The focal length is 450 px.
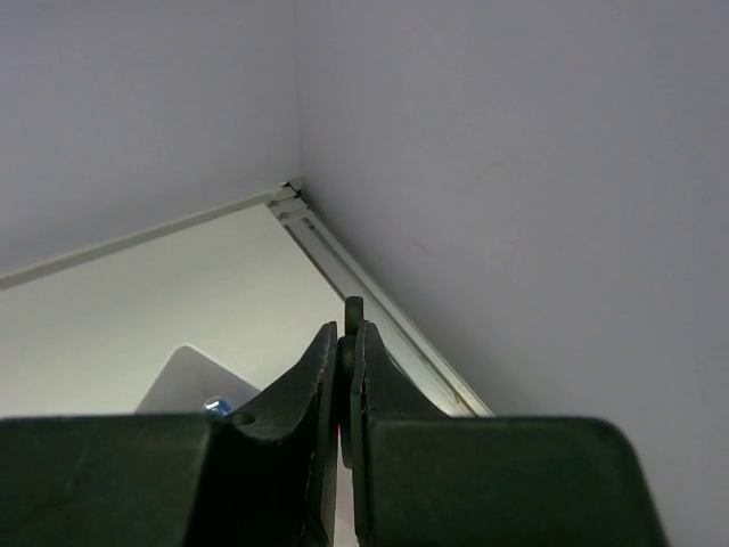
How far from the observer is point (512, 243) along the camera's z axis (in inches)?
13.38

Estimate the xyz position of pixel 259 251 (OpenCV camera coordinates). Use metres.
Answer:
(-0.125, -0.030, 0.523)

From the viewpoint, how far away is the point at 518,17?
0.265 meters

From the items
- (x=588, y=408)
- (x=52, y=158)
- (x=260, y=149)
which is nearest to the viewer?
(x=588, y=408)

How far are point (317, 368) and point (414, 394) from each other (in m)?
0.026

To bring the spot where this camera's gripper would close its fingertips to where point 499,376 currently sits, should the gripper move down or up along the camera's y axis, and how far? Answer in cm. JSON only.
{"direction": "down", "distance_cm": 7.2}

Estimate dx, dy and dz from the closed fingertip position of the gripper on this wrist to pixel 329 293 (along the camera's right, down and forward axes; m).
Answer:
(-0.035, -0.001, 0.336)

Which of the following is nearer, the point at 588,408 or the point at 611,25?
the point at 611,25

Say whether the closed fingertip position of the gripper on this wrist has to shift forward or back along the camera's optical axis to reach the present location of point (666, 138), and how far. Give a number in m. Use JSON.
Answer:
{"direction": "forward", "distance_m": 0.075}

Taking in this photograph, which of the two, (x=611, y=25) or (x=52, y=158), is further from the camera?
(x=52, y=158)

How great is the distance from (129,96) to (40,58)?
0.249ft

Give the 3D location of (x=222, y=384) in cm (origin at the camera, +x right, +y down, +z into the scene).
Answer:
(-8.4, 6.3, 26.2)

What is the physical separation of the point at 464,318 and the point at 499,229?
11.2cm

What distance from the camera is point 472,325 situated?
1.379 feet

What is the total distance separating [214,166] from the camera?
21.87 inches

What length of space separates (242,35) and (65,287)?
0.324 metres

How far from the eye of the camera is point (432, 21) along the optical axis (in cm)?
32.2

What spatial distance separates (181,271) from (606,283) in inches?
16.24

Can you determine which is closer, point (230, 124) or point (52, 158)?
point (52, 158)

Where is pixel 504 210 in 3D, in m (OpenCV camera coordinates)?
(0.102, -0.049, 0.334)

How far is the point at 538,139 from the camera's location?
0.939ft

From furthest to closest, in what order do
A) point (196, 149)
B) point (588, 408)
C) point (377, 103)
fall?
point (196, 149)
point (377, 103)
point (588, 408)

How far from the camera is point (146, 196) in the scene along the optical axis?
0.528 m

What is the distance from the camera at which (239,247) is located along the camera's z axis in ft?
1.721

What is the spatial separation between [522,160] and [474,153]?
0.143 ft

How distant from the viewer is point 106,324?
438 mm

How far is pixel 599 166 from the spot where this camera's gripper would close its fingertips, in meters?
0.197
